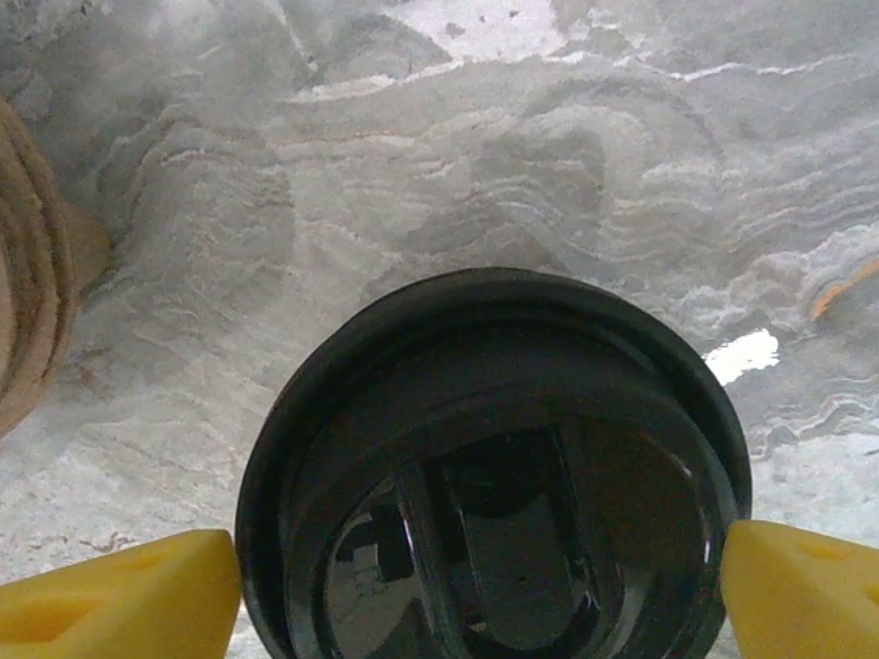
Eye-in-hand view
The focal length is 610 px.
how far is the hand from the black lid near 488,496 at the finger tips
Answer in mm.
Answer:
around 10 millimetres
